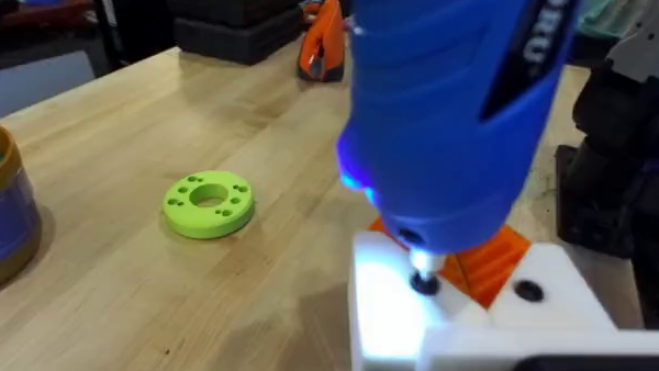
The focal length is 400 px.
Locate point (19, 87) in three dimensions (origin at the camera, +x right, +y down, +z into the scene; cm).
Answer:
(-100.2, -31.7, 130.7)

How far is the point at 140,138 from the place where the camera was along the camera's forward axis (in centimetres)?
52.0

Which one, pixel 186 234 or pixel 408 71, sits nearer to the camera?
pixel 408 71

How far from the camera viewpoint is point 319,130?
0.566 m

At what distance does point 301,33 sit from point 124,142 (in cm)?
51.7

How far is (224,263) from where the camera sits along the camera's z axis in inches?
14.31

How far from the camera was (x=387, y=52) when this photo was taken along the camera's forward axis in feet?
0.307

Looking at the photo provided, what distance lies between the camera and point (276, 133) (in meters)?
0.551

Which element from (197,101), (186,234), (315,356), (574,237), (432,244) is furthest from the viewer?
(197,101)

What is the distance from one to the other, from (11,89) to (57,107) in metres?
0.979

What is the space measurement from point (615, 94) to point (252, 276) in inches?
14.93

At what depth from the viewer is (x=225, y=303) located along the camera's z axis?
33.1cm

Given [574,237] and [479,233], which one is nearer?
[479,233]

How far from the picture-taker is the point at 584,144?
432 mm

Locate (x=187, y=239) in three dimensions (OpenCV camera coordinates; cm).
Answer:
(-13.6, 5.2, 38.4)

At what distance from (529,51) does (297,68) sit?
0.679m

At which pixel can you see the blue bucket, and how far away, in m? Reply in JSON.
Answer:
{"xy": [7, 210], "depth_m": 0.309}

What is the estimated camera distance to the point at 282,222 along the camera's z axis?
411 mm

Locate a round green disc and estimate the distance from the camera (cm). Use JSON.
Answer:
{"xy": [209, 203], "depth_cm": 42.3}
